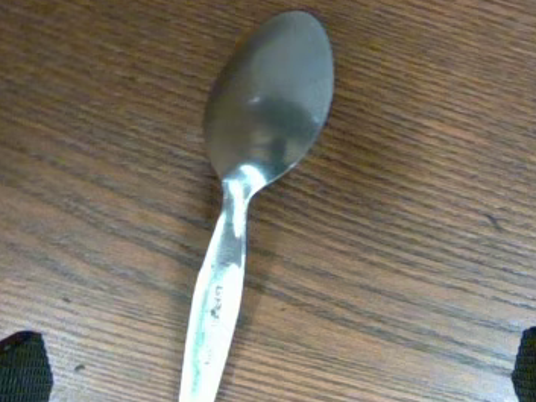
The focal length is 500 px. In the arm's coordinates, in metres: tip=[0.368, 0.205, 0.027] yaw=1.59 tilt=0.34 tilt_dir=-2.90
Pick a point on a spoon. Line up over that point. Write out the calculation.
Spoon: at (269, 103)
Where the gripper would land: (293, 289)
Offset right in the image ≈ -0.005 m
Offset up in the image ≈ 0.049 m
Image right, in the arm's axes = (cos(yaw), sin(yaw)) = (cos(1.59), sin(1.59)) = (-0.019, 1.000)
Image up, in the arm's axes = (-sin(yaw), cos(yaw)) = (-1.000, -0.019)
Move = offset right × image right + offset up × image up = -0.005 × (-0.019, 1.000) + 0.049 × (-1.000, -0.019) = (-0.049, -0.006) m
New position = tip + move = (0.368, 0.205) + (-0.049, -0.006) = (0.319, 0.199) m
Length of the move = √((-0.049)² + (-0.006)²) = 0.049 m
Lined up before moving (within 0.02 m)? 0.049 ≥ 0.02, so no
